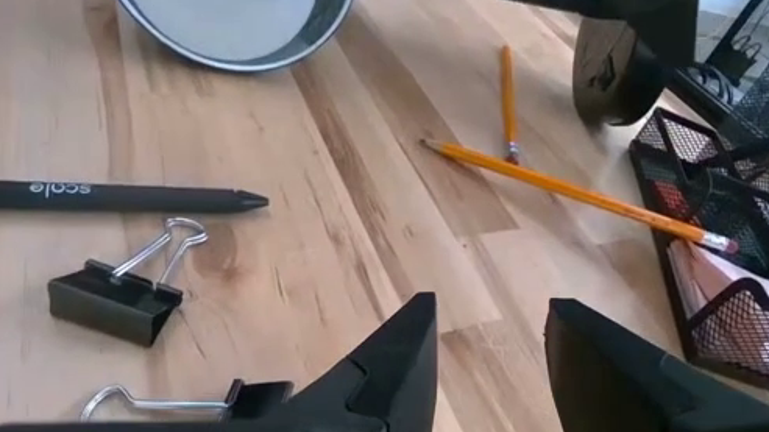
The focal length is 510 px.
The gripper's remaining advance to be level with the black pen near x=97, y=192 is 8 cm.
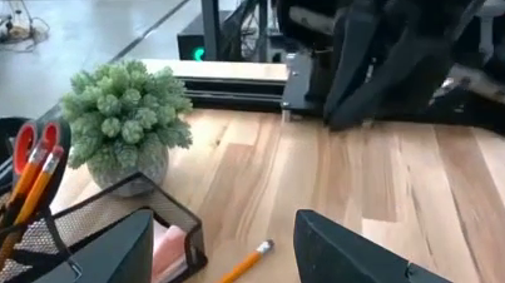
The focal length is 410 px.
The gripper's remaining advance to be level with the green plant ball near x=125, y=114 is 30 cm.
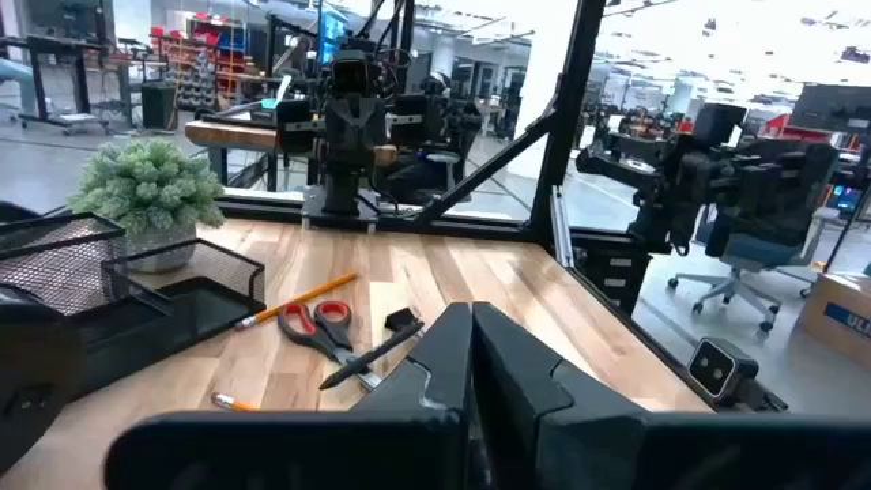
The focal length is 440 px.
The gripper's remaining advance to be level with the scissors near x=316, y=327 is 29 cm.
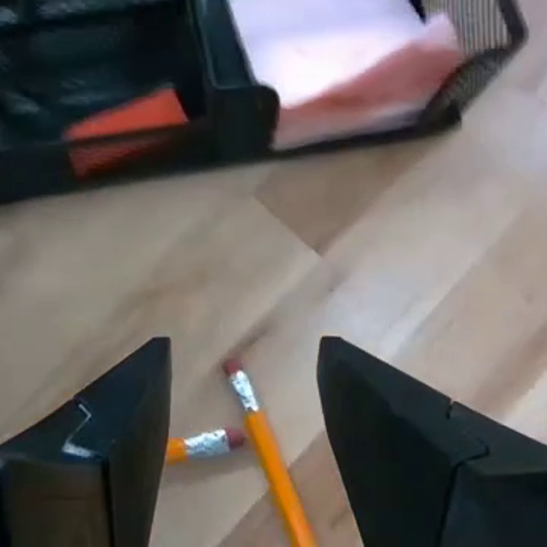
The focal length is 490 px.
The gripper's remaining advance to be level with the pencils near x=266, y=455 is 4 cm.
